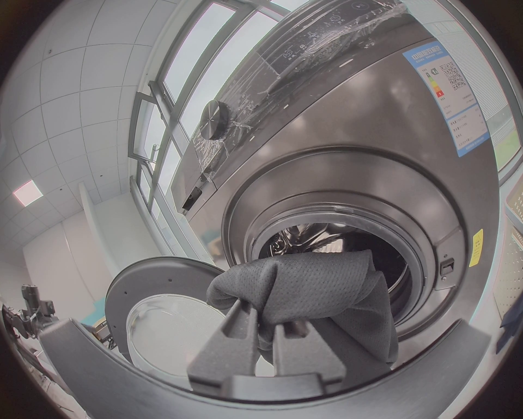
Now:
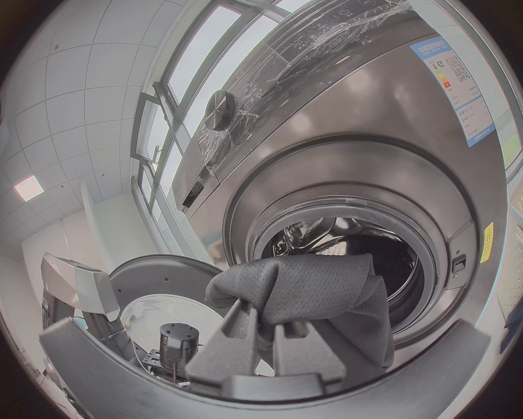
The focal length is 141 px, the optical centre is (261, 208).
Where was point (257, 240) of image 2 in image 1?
[254, 242]
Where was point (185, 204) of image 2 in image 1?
[184, 207]
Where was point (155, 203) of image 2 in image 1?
[154, 202]
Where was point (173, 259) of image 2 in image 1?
[175, 261]
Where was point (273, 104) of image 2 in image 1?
[265, 116]
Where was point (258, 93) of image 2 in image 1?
[249, 105]
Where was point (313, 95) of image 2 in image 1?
[304, 107]
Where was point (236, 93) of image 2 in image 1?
[230, 103]
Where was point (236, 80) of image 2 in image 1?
[229, 90]
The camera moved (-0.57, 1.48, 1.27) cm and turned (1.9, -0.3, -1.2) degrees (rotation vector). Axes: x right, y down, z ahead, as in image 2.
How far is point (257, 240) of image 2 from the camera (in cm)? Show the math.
Same point in image 1: (254, 242)
Lens distortion: small
Without the rotation = (254, 242) rotated by (-1.9, 0.3, 1.2) degrees = (254, 247)
Disparity in y = 247 - 240 = 7 px, too small to triangulate
Depth ≈ 24.1 cm
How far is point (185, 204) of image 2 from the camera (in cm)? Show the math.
Same point in image 1: (184, 207)
Lens distortion: too large to triangulate
Depth ≈ 33.3 cm
